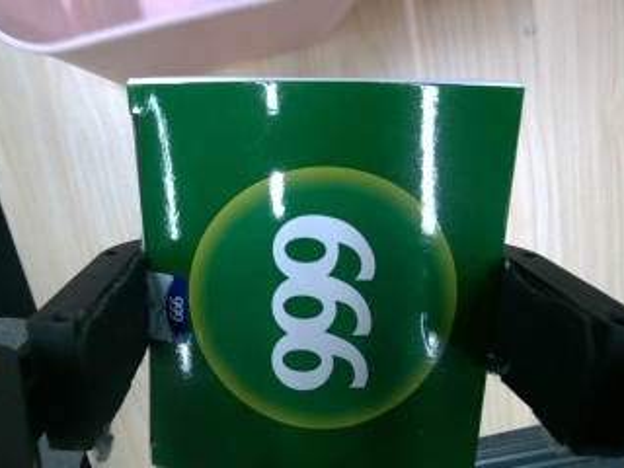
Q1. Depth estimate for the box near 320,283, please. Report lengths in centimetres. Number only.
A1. 8.3

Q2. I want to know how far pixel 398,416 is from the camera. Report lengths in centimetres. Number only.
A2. 9.0

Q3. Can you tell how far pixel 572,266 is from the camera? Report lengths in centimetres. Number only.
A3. 33.0

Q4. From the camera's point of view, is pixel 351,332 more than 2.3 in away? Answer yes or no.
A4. Yes

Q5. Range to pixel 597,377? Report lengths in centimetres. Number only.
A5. 6.8

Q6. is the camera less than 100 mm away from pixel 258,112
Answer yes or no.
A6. Yes

